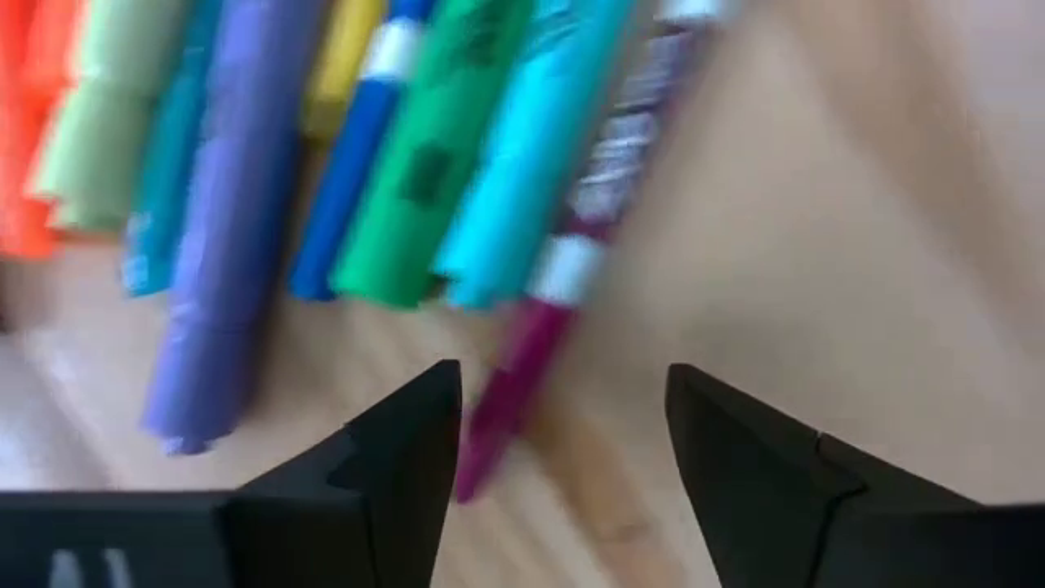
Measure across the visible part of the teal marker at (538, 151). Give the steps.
True size ≈ 1.8 cm
Opposite edges: (490, 132), (572, 164)
Apparent size = √((572 − 490)² + (164 − 132)²) = 88 px
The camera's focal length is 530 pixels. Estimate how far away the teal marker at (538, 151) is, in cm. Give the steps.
Distance = focal length × true size ÷ apparent size = 530 × 1.8 ÷ 88 = 10.8 cm
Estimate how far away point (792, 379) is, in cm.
11.8
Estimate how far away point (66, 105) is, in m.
0.109
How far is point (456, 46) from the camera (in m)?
0.105
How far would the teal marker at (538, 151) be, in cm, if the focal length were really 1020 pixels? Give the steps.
Distance = focal length × true size ÷ apparent size = 1020 × 1.8 ÷ 88 = 20.9 cm
